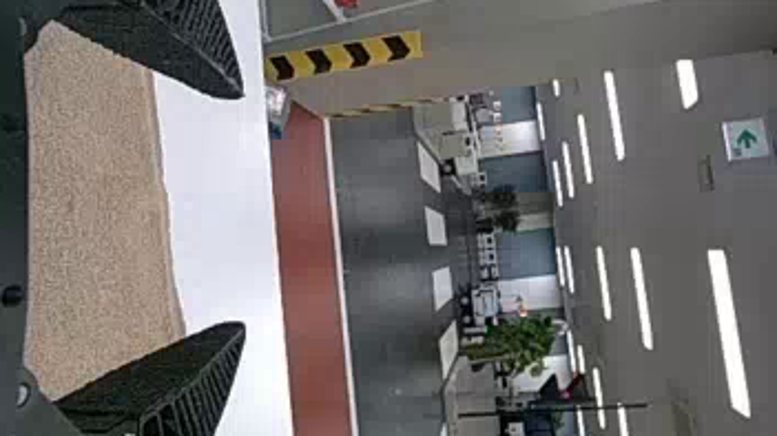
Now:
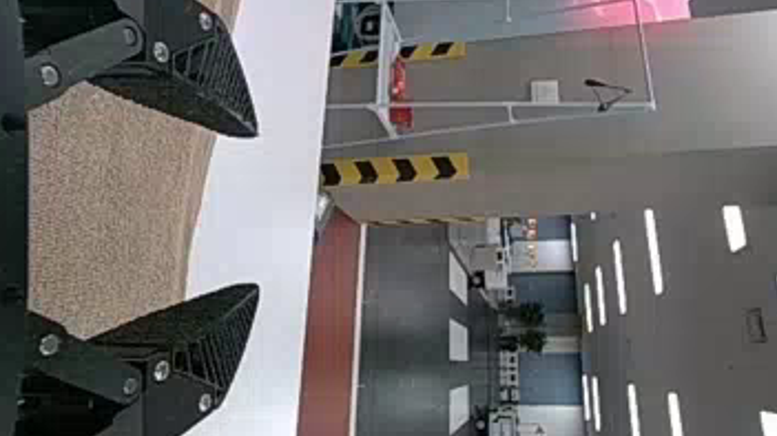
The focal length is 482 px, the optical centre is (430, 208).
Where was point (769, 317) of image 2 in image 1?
[716, 164]
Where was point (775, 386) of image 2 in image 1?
[721, 224]
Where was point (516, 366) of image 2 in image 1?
[494, 246]
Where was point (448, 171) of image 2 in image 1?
[401, 51]
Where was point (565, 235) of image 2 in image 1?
[531, 116]
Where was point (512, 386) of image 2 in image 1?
[491, 264]
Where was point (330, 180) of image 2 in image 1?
[284, 74]
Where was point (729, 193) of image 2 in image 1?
[679, 47]
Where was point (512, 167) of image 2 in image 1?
[464, 39]
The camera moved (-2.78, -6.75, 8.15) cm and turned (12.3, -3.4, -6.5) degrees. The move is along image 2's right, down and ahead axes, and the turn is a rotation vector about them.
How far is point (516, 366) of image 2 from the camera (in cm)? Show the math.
Match in image 1: (494, 246)
Lens distortion: small
Corrected for the turn = (494, 246) rotated by (-12.3, 3.4, 6.5) degrees = (516, 364)
Shift in y = 364 - 366 = -2 px, too small to triangulate
Depth ~ 1476.2 cm
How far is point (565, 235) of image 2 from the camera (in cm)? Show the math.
Match in image 1: (531, 116)
Lens distortion: small
Corrected for the turn = (531, 116) rotated by (-12.3, 3.4, 6.5) degrees = (564, 233)
Shift in y = 233 - 235 = -2 px, too small to triangulate
Depth ~ 1382.6 cm
